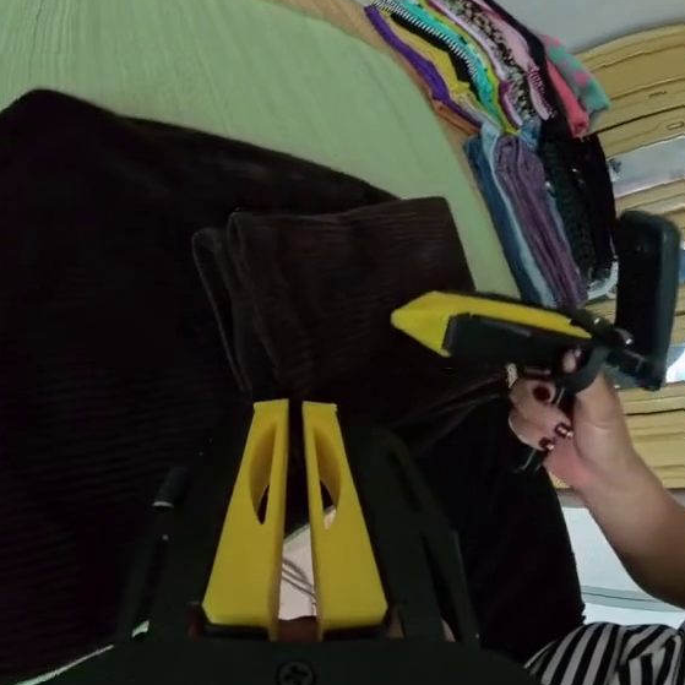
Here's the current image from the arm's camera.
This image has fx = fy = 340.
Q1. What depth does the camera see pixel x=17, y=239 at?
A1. 14.2 cm

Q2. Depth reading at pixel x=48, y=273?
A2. 15.3 cm

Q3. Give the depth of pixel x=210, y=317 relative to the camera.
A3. 21.7 cm

